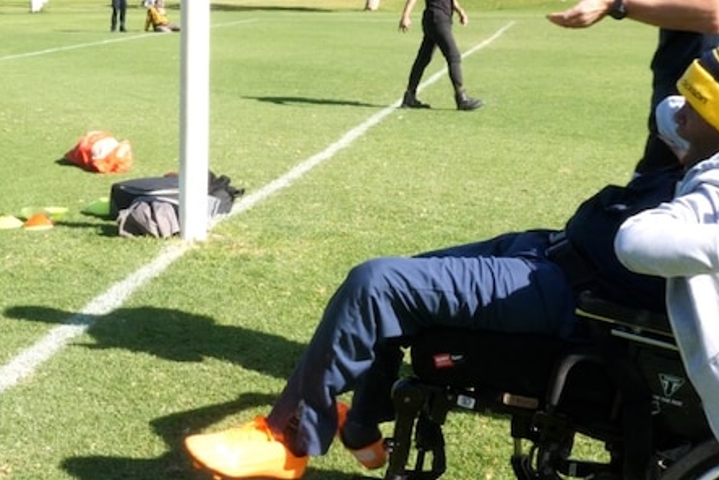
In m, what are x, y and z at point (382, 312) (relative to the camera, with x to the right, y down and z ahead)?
(0.06, 0.19, 3.10)

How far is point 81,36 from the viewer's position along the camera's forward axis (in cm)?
2739

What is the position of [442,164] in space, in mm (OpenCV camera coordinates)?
(684, -630, 9881)

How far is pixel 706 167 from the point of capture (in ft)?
8.99

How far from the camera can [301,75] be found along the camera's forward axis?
18.0 meters

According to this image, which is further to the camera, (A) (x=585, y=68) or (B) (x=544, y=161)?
(A) (x=585, y=68)

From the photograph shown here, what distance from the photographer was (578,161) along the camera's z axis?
33.4 ft

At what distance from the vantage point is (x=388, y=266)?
3153 millimetres

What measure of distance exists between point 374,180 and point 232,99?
5869 mm

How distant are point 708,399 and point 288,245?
14.7 ft

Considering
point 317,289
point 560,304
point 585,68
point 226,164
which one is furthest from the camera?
point 585,68

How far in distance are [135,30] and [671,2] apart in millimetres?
27658

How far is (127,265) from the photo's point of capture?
6.48 metres

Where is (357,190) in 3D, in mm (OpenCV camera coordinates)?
(-15, -366, 8705)

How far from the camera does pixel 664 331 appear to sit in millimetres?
2780

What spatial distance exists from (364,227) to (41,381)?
3115 mm

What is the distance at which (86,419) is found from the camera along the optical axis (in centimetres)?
438

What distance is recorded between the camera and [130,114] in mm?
13004

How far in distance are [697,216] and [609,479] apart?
860mm

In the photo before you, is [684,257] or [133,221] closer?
[684,257]

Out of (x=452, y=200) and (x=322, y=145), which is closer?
(x=452, y=200)

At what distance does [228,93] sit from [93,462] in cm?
1167

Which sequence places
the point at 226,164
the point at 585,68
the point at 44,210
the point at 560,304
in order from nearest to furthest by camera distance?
the point at 560,304
the point at 44,210
the point at 226,164
the point at 585,68
